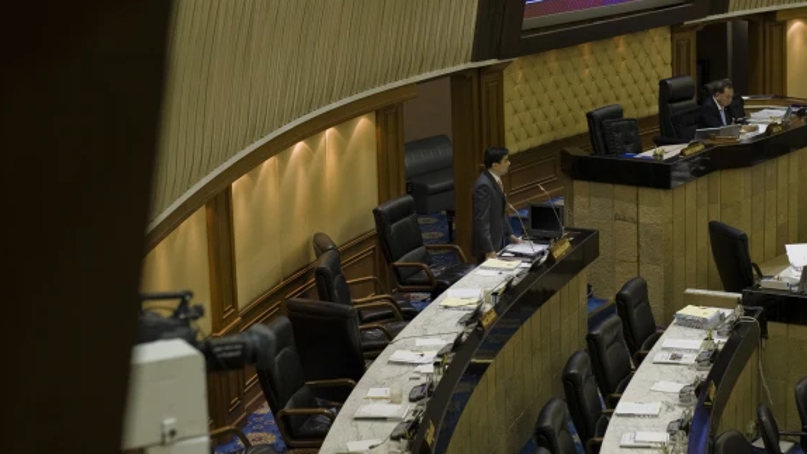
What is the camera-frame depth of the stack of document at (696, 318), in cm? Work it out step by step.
Opposite edges: (674, 314), (722, 320)
Actual size parallel to the image plane: about 26.5 cm
Apparent size = sqrt((722 - 674)^2 + (320 - 314)^2) = 48 px
Focal length: about 1330 px
Depth = focal length * actual size / apparent size = 1330 * 26.5 / 48 = 734.3 cm
